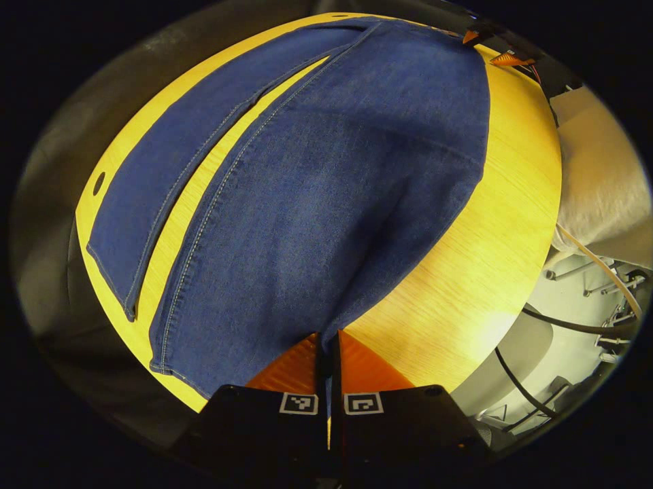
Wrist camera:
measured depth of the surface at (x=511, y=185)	12 cm
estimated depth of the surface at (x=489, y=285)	11 cm
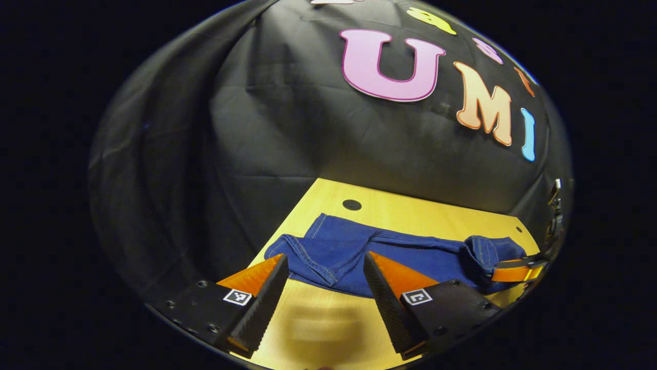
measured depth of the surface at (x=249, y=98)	42 cm
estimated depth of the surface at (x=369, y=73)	32 cm
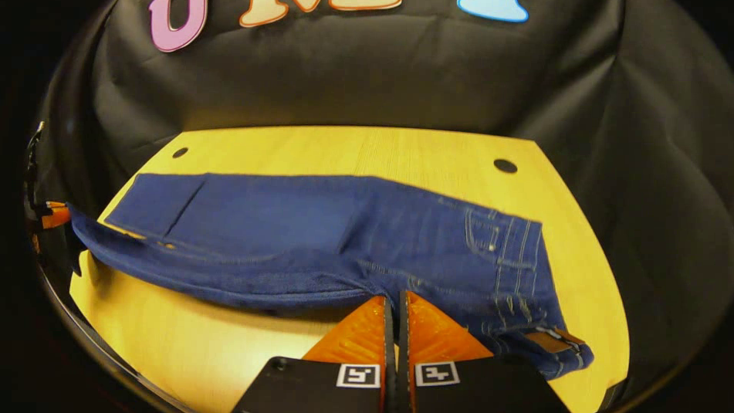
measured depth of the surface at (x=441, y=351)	8 cm
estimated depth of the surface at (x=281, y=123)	58 cm
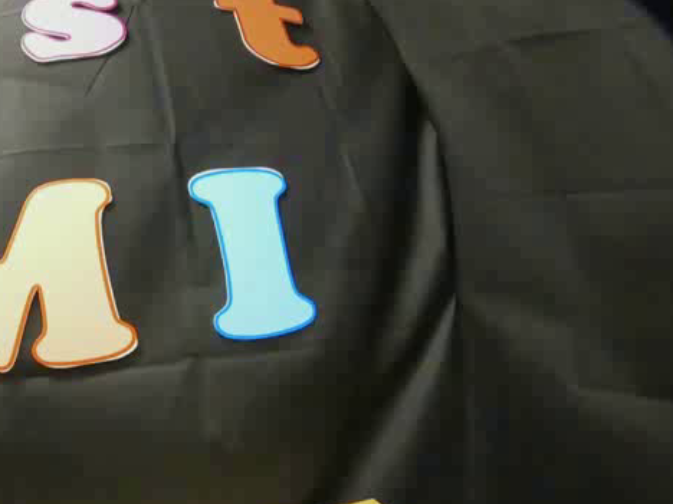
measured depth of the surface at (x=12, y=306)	50 cm
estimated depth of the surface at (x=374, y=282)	84 cm
